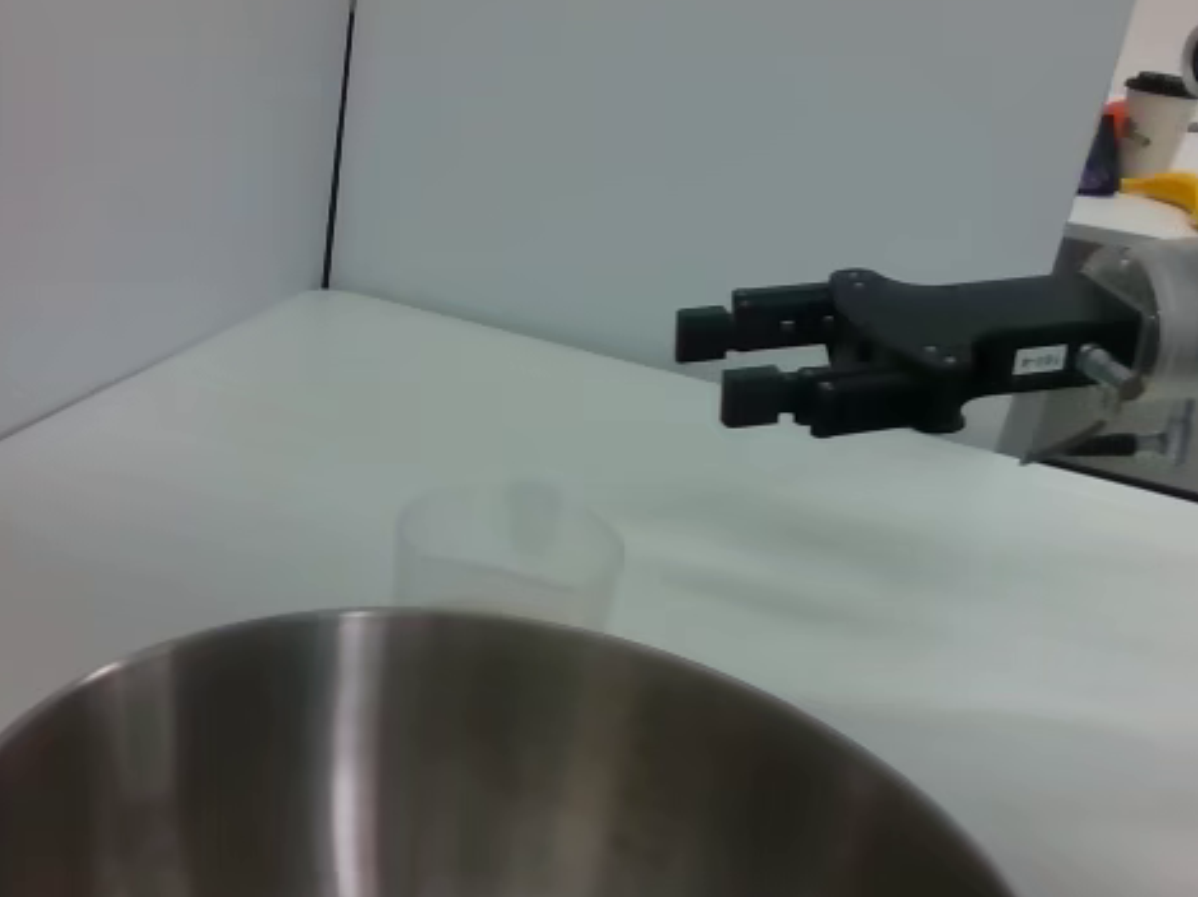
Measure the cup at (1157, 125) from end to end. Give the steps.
Actual span ~ 11.5 cm
Edge pixels: (1152, 175), (1164, 74)
Span in pixels = sqrt((1164 - 1152)**2 + (175 - 74)**2) = 102 px
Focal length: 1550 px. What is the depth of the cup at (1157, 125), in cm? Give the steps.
Depth = focal length * actual span / span in pixels = 1550 * 11.5 / 102 = 174.8 cm
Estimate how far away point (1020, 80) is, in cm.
77.3
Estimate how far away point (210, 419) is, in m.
0.724
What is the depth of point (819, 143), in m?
0.815
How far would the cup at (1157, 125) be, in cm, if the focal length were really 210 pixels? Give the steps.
Depth = focal length * actual span / span in pixels = 210 * 11.5 / 102 = 23.7 cm
